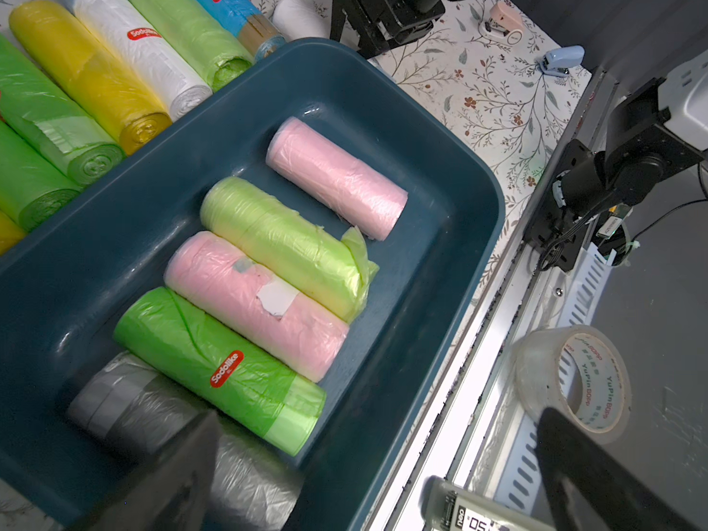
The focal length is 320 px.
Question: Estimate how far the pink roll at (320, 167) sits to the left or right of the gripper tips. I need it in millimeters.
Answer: Left 49 millimeters

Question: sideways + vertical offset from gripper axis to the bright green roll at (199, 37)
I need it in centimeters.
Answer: Left 15.8 centimeters and up 11.2 centimeters

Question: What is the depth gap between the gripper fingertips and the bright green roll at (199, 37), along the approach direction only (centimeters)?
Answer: About 27.3 centimeters

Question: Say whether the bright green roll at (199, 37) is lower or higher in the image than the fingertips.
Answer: Higher

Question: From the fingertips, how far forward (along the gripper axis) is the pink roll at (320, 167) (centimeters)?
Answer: About 22.4 centimeters

